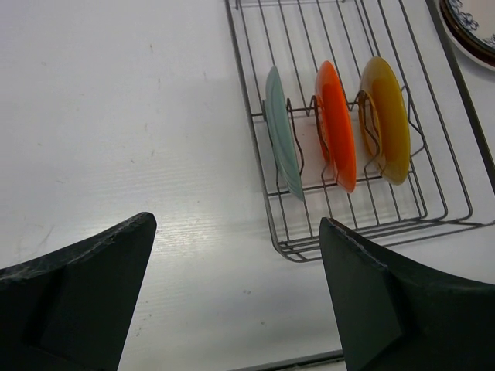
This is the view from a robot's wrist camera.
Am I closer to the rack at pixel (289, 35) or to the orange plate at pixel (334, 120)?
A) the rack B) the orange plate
B) the orange plate

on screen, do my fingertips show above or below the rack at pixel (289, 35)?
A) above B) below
B) below

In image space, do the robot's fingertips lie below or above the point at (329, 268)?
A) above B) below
A) above

